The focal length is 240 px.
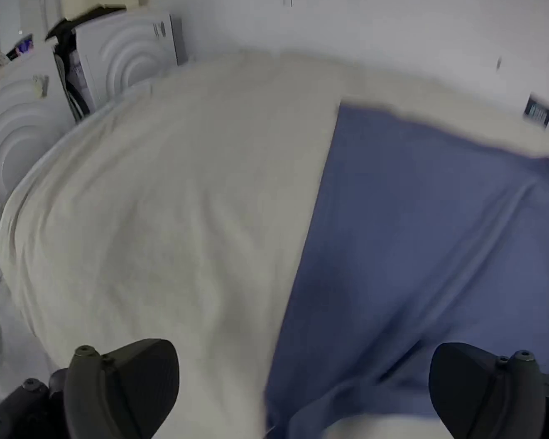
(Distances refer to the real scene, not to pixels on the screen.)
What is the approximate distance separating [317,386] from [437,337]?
0.106m

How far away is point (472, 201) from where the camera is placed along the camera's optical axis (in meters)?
0.244

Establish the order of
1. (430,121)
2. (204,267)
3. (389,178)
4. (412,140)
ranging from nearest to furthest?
(204,267)
(389,178)
(412,140)
(430,121)

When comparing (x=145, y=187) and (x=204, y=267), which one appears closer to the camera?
(x=204, y=267)

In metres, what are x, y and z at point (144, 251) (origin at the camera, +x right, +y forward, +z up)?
(-0.135, 0.223, -0.032)

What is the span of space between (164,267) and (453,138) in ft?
1.665

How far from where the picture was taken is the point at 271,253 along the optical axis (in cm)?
21.4

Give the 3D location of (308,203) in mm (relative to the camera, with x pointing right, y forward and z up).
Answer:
(36, 253, 18)

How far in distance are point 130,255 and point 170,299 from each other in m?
0.075

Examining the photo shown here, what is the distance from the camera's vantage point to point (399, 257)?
200mm

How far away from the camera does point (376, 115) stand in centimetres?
38.9

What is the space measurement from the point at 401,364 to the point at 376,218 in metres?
0.147

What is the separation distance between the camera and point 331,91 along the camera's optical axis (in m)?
0.483

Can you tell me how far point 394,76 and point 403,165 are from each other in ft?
2.033

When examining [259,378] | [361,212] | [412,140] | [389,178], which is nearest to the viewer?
[259,378]

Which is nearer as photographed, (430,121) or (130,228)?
(130,228)

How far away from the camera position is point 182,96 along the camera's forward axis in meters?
0.515

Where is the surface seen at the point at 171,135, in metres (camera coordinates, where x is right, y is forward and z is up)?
(-0.183, 0.378, 0.146)

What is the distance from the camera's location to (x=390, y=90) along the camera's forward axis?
0.511 metres

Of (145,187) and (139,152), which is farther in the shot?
(139,152)

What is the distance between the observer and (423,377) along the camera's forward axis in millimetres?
128

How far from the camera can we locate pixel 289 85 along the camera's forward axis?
514mm

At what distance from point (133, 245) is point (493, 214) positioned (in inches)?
17.66
